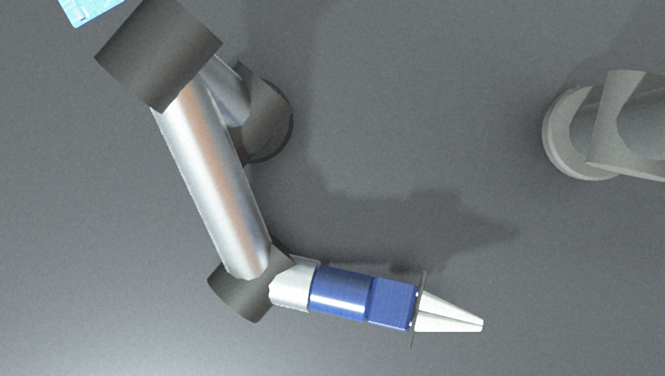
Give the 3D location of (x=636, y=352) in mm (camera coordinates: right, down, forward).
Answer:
(376, 203, 1020)

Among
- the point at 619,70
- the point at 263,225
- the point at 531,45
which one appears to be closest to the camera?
the point at 619,70

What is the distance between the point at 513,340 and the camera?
3.342ft

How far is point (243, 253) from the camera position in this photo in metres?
0.900

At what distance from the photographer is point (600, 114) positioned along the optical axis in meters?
0.840

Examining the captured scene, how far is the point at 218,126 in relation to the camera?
31.45 inches

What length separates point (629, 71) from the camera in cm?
81.4

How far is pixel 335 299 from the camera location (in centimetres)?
92.7

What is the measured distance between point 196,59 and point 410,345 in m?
0.402

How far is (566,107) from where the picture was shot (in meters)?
0.975

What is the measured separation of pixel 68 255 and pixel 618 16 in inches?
28.85

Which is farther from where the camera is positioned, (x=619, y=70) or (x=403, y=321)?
(x=403, y=321)

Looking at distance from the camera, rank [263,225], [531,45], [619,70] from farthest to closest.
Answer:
[531,45] → [263,225] → [619,70]

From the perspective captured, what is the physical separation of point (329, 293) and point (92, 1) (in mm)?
450

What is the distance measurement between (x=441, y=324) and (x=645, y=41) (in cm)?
43.1

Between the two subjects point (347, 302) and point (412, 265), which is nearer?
point (347, 302)

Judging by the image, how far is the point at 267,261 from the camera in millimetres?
928

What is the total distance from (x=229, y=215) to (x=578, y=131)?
0.407 meters

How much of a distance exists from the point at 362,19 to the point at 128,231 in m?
0.387

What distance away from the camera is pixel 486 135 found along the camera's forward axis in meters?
1.010

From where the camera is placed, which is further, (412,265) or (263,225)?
(412,265)

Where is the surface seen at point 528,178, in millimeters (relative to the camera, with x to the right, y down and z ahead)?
(241, -12, 1012)

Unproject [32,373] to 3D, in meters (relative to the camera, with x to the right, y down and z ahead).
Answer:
(-0.369, 0.228, 1.016)
